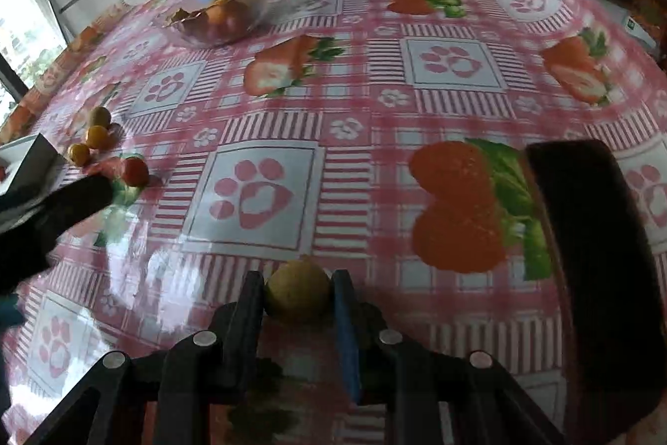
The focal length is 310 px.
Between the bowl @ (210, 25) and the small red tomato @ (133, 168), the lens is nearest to the small red tomato.
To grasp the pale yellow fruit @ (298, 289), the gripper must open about 1 in.
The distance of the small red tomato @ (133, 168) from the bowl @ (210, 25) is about 6 in.
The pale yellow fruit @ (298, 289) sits 4 in from the camera.
